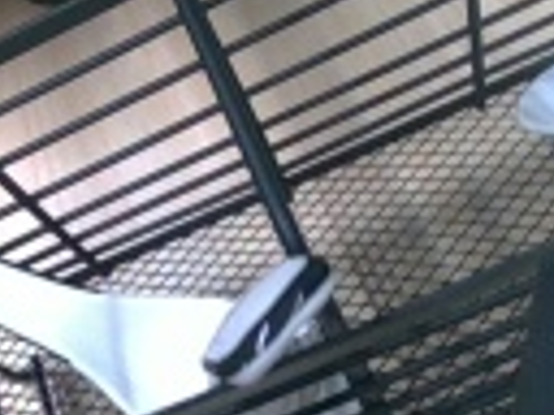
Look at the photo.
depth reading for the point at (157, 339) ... 215 mm
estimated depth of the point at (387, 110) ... 293 mm
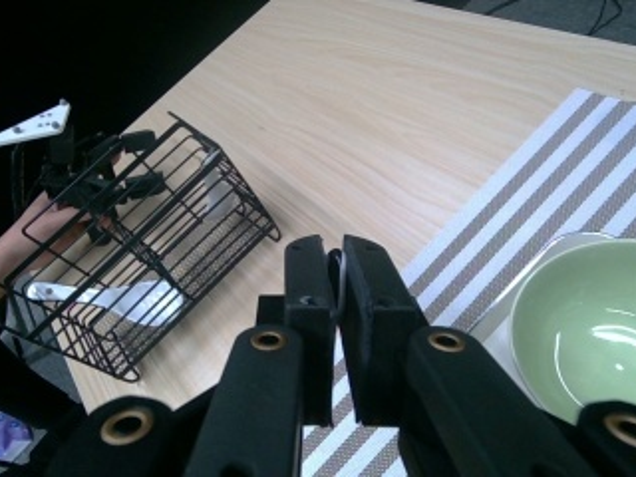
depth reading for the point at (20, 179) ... 450 mm
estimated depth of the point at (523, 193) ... 373 mm
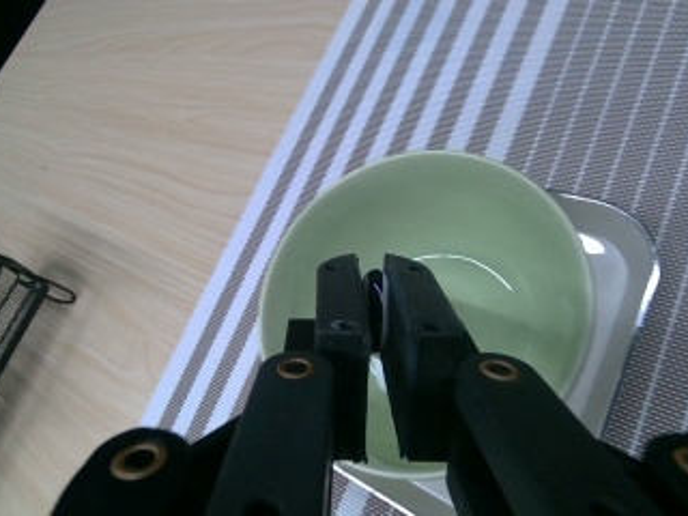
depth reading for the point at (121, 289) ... 334 mm
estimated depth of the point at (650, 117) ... 230 mm
